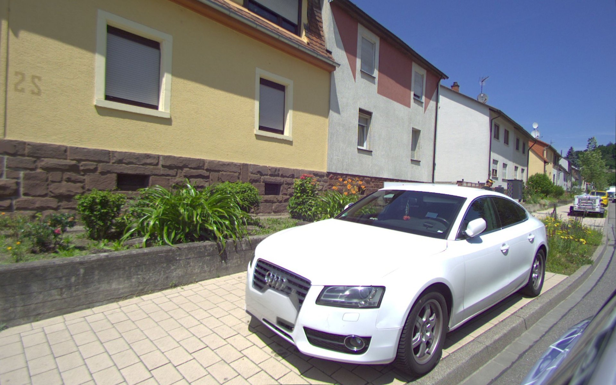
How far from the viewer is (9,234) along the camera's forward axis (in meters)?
4.32

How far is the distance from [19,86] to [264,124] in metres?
5.10

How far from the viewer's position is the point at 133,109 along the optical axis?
6215 mm

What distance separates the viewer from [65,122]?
216 inches

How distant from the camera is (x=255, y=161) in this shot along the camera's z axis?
8.44 metres

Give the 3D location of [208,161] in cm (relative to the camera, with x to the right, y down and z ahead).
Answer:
(-221, -60, 737)

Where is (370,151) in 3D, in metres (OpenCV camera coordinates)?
(2.53, -1.36, 12.19)

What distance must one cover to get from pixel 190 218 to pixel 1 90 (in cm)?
350

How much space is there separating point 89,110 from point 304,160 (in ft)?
18.4

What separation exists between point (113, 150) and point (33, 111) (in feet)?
4.15

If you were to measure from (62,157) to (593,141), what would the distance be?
3049 centimetres

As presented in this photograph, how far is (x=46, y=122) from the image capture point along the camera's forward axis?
5300mm

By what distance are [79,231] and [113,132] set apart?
73.8 inches

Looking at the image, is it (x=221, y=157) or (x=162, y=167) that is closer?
(x=162, y=167)

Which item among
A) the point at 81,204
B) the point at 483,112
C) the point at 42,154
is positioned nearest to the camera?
the point at 81,204

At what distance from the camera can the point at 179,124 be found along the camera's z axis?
6.95 metres

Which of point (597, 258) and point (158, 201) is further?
point (597, 258)

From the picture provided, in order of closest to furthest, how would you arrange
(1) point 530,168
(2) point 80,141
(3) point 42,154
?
(3) point 42,154
(2) point 80,141
(1) point 530,168

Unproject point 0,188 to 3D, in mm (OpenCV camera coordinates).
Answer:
(-4640, -11, 4869)

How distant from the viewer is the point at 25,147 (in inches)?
201

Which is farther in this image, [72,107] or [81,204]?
[72,107]

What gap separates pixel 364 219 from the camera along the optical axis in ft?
12.4

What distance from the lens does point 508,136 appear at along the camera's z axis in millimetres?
28600
